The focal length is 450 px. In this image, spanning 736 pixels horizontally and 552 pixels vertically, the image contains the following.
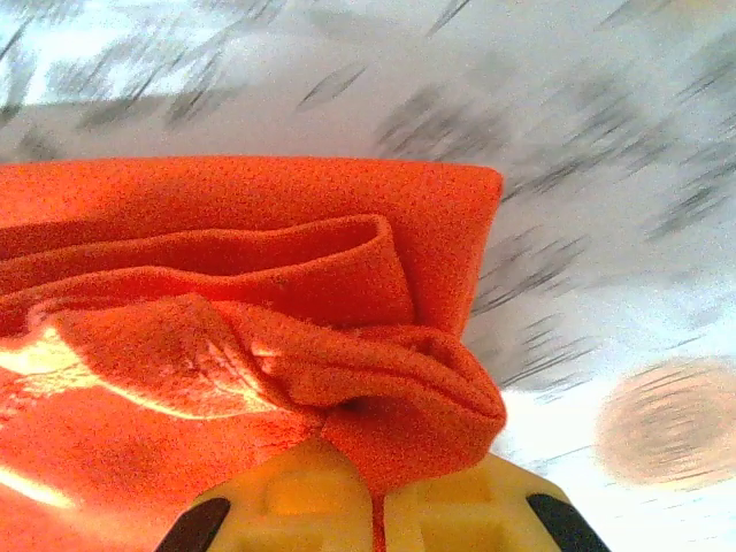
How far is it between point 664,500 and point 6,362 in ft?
0.474

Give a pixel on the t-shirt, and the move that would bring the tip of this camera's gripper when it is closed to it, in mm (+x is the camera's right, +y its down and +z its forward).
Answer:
[231,230], offset (-24, -43, -20)

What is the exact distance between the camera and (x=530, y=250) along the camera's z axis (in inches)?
3.48

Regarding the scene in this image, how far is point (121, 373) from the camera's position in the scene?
7.0 centimetres

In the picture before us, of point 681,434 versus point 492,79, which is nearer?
point 492,79

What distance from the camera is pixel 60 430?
0.087m

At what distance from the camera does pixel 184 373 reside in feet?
0.232

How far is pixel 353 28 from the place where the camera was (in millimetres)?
76

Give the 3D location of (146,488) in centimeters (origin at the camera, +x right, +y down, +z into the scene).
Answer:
(-4.6, 4.4, 9.2)

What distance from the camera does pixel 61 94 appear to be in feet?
0.275

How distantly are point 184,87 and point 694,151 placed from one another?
9.3 centimetres

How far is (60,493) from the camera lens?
0.304 ft

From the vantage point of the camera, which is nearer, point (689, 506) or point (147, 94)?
point (147, 94)

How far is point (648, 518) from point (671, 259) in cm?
7.1

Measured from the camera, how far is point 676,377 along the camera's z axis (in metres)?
0.097

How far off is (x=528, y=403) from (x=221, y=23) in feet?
0.325

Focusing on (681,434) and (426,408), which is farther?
(681,434)

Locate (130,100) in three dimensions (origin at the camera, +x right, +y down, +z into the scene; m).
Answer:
(-0.045, -0.033, 0.083)
